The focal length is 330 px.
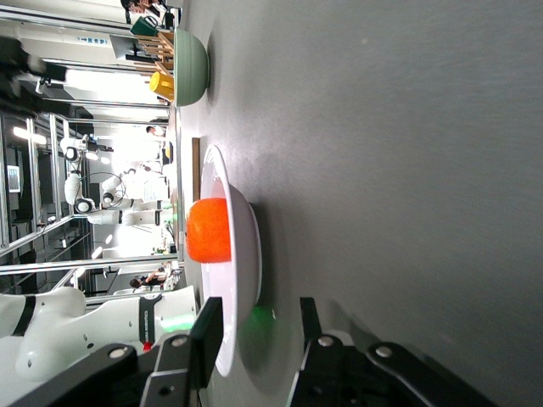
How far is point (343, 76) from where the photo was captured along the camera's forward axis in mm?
153

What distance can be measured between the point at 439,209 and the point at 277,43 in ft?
0.616

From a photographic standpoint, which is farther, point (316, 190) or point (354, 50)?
point (316, 190)

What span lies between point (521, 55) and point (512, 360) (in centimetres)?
7.4

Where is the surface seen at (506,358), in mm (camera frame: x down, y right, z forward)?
(39, 59, 82)

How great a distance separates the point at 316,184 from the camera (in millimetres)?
182

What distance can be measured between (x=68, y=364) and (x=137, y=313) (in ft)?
0.567

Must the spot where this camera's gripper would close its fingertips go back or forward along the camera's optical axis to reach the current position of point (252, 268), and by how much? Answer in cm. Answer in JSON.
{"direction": "forward", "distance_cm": 9.6}

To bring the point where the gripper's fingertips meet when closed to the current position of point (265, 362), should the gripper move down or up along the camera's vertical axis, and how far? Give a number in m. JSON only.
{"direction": "down", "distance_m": 0.074}

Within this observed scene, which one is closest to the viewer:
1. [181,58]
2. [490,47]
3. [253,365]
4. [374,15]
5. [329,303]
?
[490,47]

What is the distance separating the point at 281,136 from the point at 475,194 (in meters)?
0.159

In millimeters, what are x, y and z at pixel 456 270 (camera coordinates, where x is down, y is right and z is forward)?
(19, 54, 96)

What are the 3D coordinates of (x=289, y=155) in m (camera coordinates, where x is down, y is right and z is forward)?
(-0.033, 0.010, 0.220)

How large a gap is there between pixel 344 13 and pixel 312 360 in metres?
0.148

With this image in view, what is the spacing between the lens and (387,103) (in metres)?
0.124

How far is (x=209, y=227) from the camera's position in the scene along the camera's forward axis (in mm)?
286

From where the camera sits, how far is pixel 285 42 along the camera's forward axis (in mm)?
223

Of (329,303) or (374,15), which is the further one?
(329,303)

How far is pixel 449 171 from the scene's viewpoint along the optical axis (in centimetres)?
9.8

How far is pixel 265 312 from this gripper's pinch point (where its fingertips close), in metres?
0.118

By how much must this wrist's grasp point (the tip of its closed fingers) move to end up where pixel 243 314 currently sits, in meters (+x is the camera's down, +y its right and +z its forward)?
(0.022, -0.012, 0.080)

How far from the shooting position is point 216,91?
19.62 inches

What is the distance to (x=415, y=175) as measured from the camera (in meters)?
0.111

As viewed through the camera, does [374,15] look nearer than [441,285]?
No

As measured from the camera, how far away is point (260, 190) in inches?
11.33

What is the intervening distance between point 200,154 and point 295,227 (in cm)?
56.1

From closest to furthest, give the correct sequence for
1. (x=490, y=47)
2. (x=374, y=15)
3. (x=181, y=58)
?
(x=490, y=47), (x=374, y=15), (x=181, y=58)
